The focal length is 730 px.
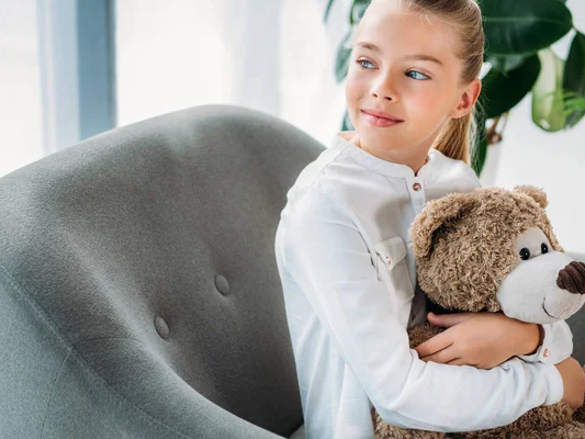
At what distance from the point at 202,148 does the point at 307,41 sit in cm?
147

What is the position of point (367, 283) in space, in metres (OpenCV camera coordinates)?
(0.09, 0.08, 0.88)

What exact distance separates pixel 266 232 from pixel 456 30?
1.60ft

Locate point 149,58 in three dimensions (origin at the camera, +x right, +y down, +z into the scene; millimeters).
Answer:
(-414, -467, 2126)

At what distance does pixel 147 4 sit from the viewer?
2083 millimetres

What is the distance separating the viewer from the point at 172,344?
1.02 meters

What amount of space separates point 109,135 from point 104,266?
27 cm

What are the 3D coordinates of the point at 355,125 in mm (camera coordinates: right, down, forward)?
(85, -127, 985)

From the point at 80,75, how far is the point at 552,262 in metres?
1.37

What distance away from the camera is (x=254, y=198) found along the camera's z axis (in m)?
1.28

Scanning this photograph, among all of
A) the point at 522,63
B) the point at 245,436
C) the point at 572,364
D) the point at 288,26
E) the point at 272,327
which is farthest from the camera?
the point at 288,26

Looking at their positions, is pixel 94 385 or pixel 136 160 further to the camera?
pixel 136 160

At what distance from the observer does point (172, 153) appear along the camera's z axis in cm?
117

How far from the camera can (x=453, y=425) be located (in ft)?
2.86

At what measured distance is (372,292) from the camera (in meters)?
0.88

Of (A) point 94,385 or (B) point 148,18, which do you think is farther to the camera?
(B) point 148,18

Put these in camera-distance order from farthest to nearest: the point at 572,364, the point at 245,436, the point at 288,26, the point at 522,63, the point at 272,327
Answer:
the point at 288,26 > the point at 522,63 > the point at 272,327 > the point at 572,364 > the point at 245,436

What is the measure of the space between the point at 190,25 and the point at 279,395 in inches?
54.9

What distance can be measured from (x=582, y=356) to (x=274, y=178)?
2.10 feet

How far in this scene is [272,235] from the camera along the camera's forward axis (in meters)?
1.29

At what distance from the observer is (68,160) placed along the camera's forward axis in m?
1.01

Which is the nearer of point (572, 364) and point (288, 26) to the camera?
point (572, 364)

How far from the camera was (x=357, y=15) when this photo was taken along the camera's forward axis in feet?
6.23
